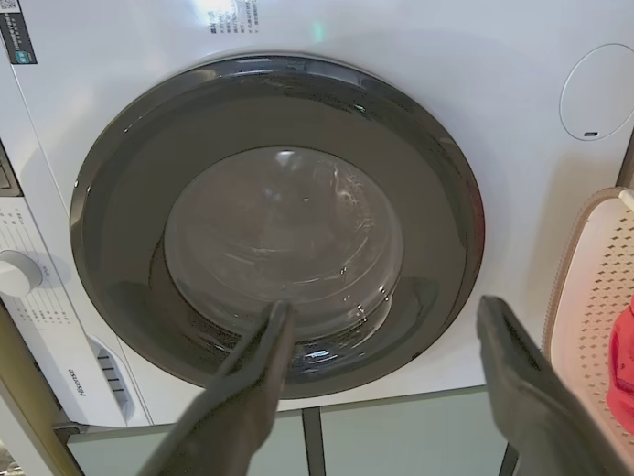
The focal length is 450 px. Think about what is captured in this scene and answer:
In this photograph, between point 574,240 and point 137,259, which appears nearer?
point 574,240

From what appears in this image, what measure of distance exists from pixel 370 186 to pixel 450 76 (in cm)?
15.9

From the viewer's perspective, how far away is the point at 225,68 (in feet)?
1.41

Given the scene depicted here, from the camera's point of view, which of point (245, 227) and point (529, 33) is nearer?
point (529, 33)

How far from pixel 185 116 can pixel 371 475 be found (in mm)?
742

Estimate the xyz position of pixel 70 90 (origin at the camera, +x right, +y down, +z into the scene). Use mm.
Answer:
(-241, -146, 475)

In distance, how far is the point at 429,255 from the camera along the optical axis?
564mm

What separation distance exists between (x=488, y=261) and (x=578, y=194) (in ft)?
0.50

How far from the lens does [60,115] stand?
490 mm

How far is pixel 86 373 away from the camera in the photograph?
0.67m

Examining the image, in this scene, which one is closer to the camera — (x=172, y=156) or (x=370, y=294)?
(x=172, y=156)

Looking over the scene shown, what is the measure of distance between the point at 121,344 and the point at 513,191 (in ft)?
1.84

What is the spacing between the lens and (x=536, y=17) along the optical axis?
0.45 m

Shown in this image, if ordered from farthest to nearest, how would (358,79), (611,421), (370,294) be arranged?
(370,294)
(611,421)
(358,79)

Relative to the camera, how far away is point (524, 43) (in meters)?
0.46

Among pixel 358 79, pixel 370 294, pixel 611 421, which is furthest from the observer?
pixel 370 294

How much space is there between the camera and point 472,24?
45.0cm

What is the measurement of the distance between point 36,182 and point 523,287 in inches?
25.23

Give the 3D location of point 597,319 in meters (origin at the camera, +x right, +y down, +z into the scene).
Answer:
(0.359, 0.106, 0.532)

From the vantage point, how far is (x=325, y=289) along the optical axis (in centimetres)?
64.5

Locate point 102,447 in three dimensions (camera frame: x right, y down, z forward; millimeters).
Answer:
(-327, 323, 737)

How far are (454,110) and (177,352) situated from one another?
470mm

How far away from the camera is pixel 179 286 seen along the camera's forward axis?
61.0 cm
